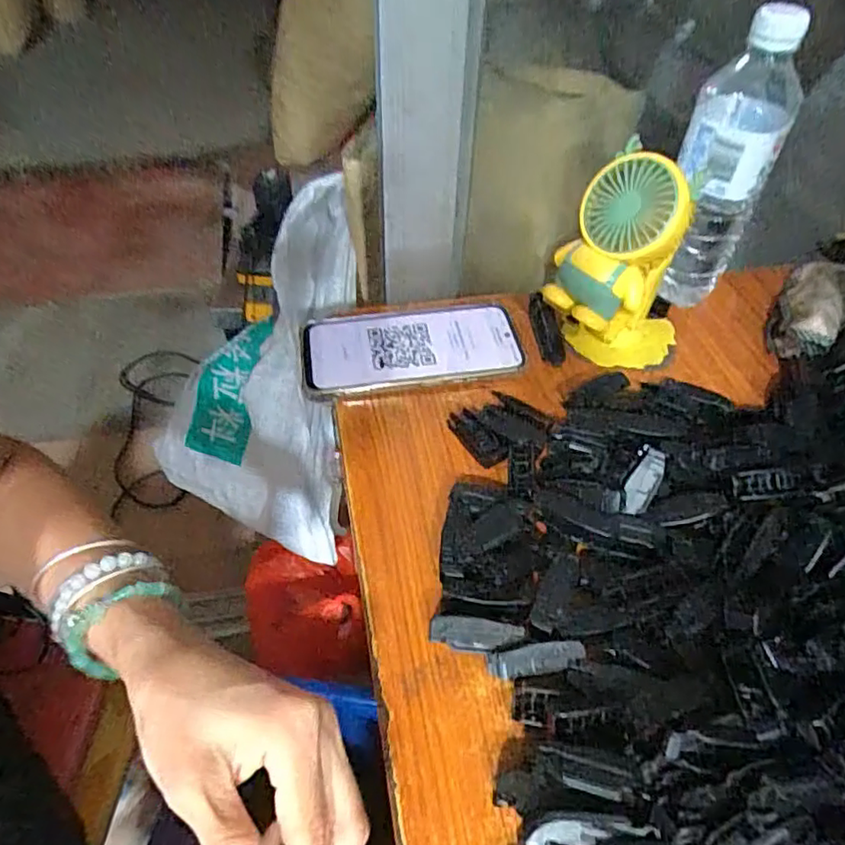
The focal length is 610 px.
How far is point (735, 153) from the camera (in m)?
0.435
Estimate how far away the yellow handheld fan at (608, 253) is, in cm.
42.7
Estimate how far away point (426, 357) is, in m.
0.463
